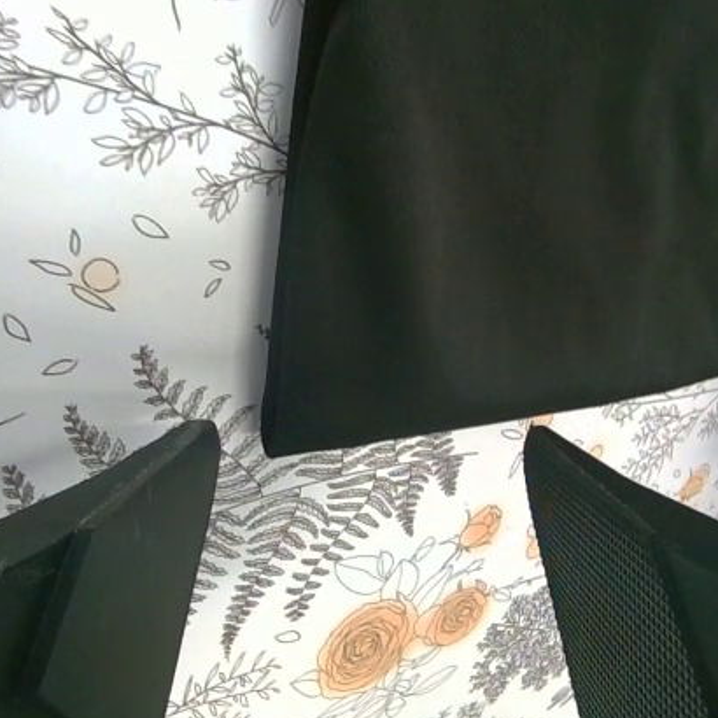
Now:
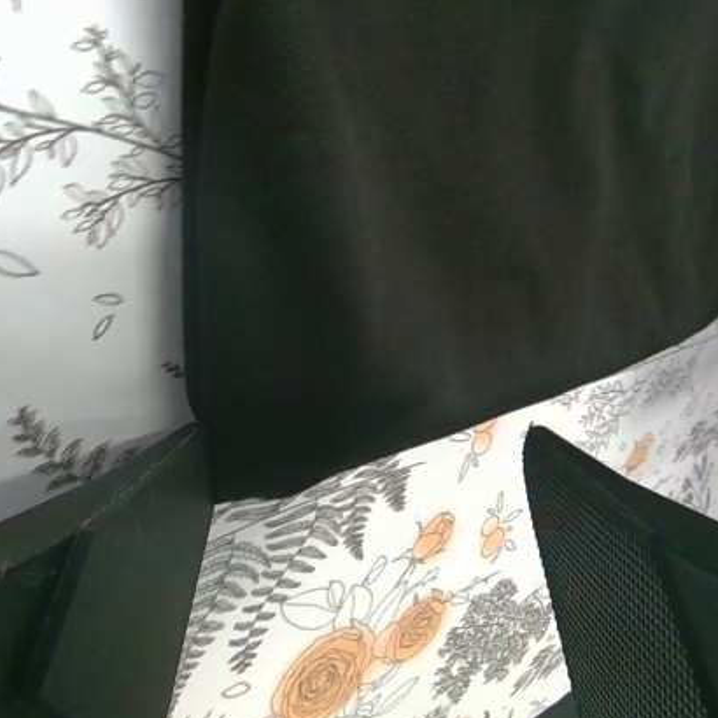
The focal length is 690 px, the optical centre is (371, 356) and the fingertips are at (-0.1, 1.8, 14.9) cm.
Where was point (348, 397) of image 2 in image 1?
[409, 371]
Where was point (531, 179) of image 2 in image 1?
[589, 199]
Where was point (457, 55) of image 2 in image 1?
[528, 83]
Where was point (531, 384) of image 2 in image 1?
[577, 388]
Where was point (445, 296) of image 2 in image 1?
[502, 295]
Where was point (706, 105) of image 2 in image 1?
out of view
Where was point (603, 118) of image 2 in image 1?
[663, 150]
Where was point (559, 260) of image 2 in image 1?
[613, 276]
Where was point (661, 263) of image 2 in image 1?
out of view
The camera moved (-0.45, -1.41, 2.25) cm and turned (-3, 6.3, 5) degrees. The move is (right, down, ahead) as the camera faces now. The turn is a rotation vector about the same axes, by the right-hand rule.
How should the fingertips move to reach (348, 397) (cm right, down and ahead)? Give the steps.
Match in image 1: (409, 371)
Lens distortion: small
Without the rotation = (409, 371) rotated by (3, -6.3, -5) degrees = (333, 335)
Disparity in y = 335 - 397 = -62 px
Pixels from centre = 335 - 356 = -21 px
Depth = (focal length × move down - pixels from centre × move ahead) / disparity = (690 × (-1.41) - (-21) × 2.25) / (-62) = (-972.9 - (-47.25)) / (-62) = -925.65 / (-62) = 14.9 cm
Right of the camera = (x - centre x) × depth / focal length = (348 - 371) × 14.9 / 690 = -0.5 cm
Down from the camera = (y - centre y) × depth / focal length = (397 - 356) × 14.9 / 690 = 0.9 cm
From the fingertips = (right, down, depth) - fingertips = (-0.5, 0.9, 14.9) - (-0.1, 1.8, 14.9) = (-0.4, -0.9, 0.0) cm
Between the fingers? maybe
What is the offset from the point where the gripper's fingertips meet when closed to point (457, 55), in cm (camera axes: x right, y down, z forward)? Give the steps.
Match in image 1: (528, 83)
Lens distortion: small
Without the rotation = (528, 83) rotated by (3, -6.3, -5) degrees = (427, 36)
Disparity in x = 427 - 457 = -30 px
Pixels from centre = 427 - 371 = 56 px
Depth = (focal length × move right - pixels from centre × move ahead) / disparity = (690 × (-0.45) - 56 × 2.25) / (-30) = (-310.5 - 126) / (-30) = -436.5 / (-30) = 14.6 cm
Right of the camera = (x - centre x) × depth / focal length = (457 - 371) × 14.6 / 690 = 1.8 cm
Down from the camera = (y - centre y) × depth / focal length = (55 - 356) × 14.6 / 690 = -6.4 cm
From the fingertips = (right, down, depth) - fingertips = (1.8, -6.4, 14.6) - (-0.1, 1.8, 14.9) = (1.9, -8.2, -0.3) cm
Between the fingers? no
